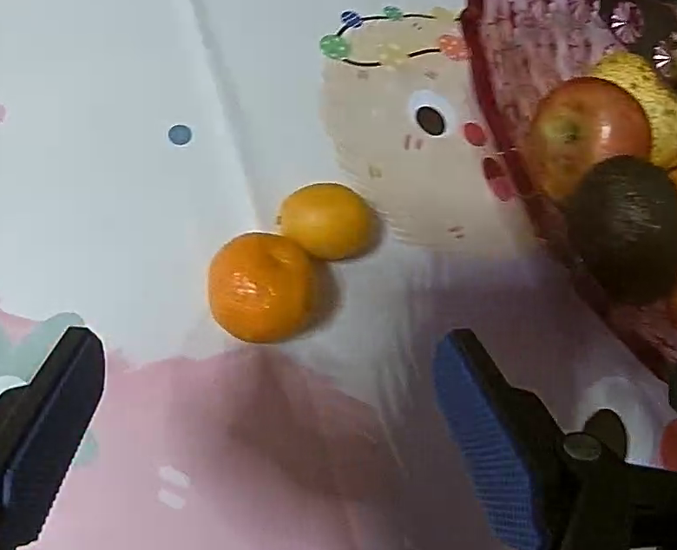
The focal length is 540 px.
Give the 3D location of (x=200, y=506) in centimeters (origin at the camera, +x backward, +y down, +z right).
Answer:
(-18.3, 8.8, -4.8)

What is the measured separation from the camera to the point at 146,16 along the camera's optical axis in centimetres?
23.7

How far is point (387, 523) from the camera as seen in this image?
0.202 meters

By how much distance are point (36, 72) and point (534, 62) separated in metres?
0.270

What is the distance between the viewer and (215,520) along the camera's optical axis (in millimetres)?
184

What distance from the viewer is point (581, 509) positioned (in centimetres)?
6.8

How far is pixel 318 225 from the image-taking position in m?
0.204

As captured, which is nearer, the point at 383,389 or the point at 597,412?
the point at 383,389

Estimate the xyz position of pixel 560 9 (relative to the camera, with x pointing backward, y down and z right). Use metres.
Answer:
(-0.280, -0.155, 0.142)

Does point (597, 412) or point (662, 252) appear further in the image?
point (597, 412)

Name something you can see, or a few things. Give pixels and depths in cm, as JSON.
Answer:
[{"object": "childish cartoon-print cloth", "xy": [6, 97], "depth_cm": 20.2}]

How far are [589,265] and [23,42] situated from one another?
0.278 m

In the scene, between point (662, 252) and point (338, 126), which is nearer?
point (662, 252)

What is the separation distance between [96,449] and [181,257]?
84 mm

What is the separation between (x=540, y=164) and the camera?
24.5 cm

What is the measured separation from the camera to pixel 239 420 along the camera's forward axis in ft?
0.647

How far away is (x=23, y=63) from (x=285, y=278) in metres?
0.167

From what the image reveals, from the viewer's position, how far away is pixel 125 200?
20.8cm
